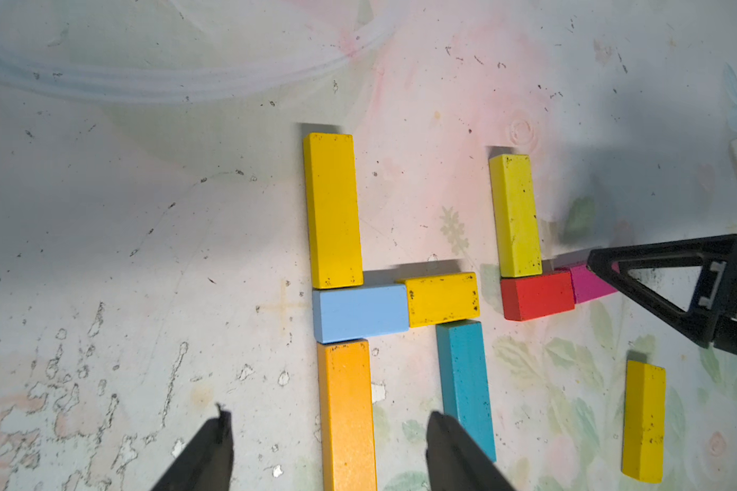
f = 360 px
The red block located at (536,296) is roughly three centimetres across.
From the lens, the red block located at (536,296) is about twenty-seven centimetres away.
